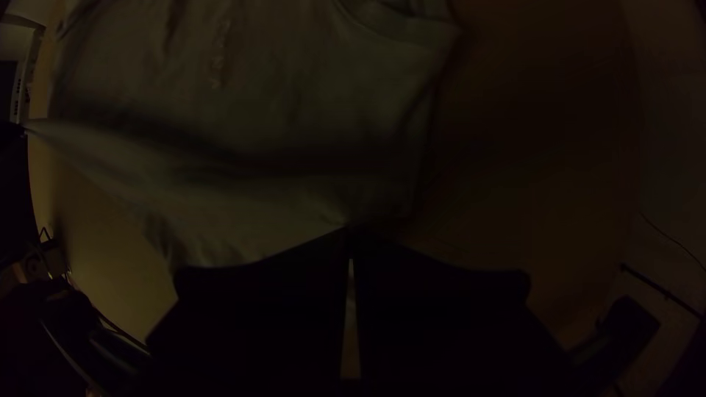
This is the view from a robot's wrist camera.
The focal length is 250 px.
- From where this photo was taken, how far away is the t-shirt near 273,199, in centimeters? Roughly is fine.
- 14 cm
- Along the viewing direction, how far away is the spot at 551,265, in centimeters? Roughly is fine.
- 17 cm
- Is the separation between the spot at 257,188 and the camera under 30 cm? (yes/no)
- yes
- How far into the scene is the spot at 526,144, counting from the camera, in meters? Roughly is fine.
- 0.15 m
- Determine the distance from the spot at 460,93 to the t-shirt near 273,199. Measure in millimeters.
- 137 mm
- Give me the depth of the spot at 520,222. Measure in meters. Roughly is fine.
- 0.16 m
